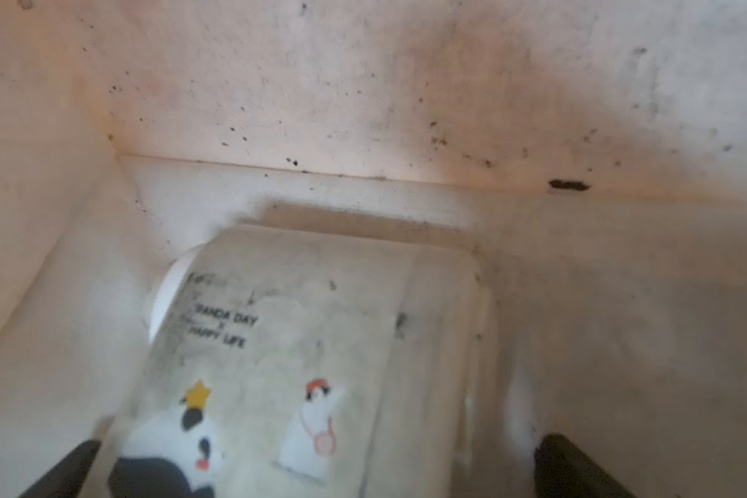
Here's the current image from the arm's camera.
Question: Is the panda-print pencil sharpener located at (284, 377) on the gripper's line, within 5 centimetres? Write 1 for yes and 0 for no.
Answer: 1

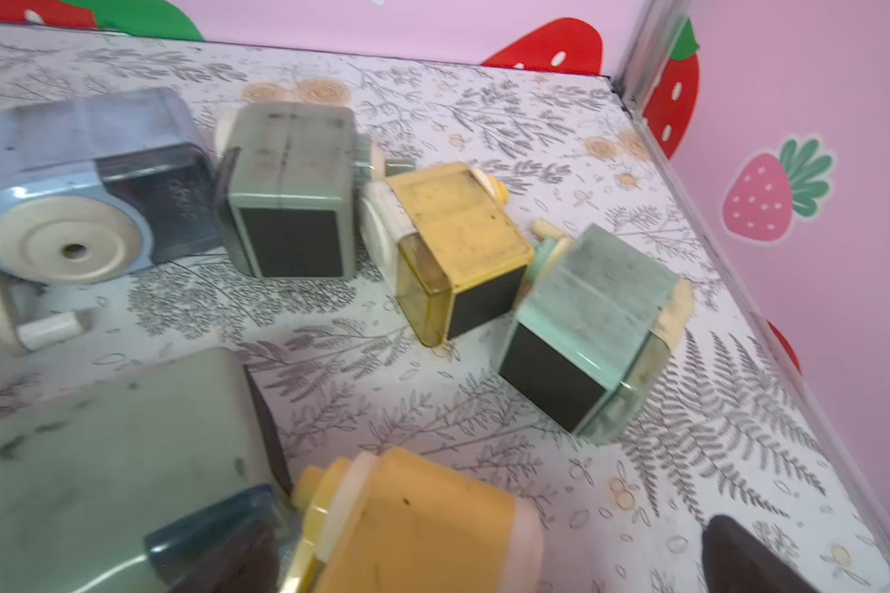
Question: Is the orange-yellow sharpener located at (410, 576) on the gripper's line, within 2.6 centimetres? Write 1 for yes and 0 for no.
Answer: 0

